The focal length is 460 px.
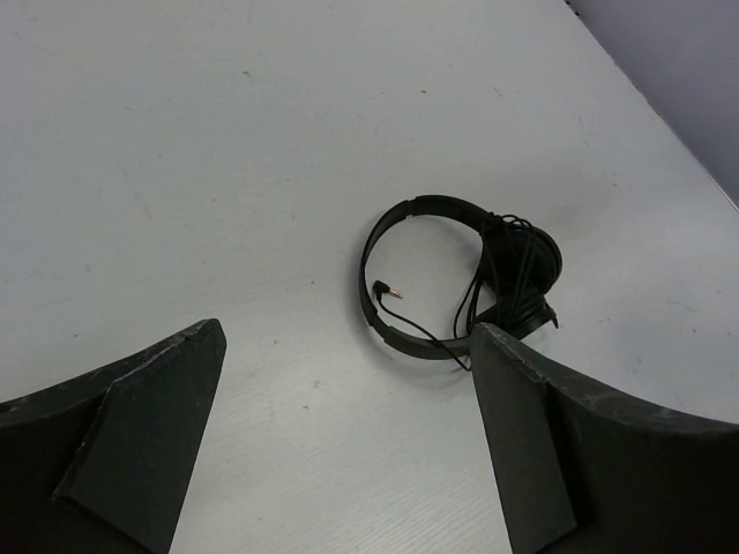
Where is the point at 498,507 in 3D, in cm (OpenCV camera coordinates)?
(10.6, 17.4, 34.6)

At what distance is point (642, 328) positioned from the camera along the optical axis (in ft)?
1.549

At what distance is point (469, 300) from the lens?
42.5cm

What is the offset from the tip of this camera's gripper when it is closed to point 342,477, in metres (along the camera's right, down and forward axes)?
(-0.008, 0.123, 0.174)

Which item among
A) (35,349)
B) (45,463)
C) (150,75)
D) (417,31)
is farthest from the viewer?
(417,31)

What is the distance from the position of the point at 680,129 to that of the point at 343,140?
0.589 meters

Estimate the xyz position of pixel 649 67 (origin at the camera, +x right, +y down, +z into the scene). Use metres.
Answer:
(0.470, -0.348, 0.729)

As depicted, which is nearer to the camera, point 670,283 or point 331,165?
point 331,165

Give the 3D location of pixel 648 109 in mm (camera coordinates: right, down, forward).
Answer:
(434, -260, 676)

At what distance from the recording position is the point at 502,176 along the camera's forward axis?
1.689ft

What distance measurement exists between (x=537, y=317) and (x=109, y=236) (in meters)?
0.355

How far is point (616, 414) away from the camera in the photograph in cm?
7.3

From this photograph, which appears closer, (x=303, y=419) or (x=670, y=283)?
(x=303, y=419)

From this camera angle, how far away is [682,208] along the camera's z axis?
0.589 meters

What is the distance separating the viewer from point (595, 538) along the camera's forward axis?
7.5 cm

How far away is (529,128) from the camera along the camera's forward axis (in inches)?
22.38

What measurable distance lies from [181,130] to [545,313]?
14.35 inches

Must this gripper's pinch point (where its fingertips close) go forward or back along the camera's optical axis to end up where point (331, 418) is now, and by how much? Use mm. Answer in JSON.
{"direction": "forward", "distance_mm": 190}

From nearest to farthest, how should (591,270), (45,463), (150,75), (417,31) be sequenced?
(45,463) → (150,75) → (591,270) → (417,31)

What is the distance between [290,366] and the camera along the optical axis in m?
0.348

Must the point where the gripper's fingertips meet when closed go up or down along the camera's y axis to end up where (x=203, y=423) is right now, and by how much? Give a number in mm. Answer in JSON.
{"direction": "down", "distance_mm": 26}

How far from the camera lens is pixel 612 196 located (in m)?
0.557

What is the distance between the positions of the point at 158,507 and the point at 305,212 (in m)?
0.330

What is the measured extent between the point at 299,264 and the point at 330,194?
0.084 meters

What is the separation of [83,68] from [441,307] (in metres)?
0.396

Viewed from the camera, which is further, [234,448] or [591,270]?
[591,270]

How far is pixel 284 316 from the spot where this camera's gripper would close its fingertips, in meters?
0.223
